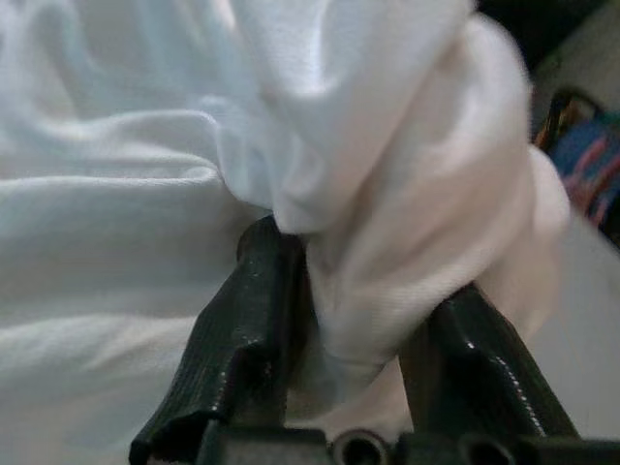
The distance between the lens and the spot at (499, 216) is 6.9 cm.
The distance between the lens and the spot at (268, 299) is 6.2 cm.
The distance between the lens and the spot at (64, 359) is 8.5 cm.
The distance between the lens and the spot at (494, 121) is 6.5 cm.
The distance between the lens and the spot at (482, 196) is 6.6 cm.
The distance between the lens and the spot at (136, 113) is 9.1 cm.
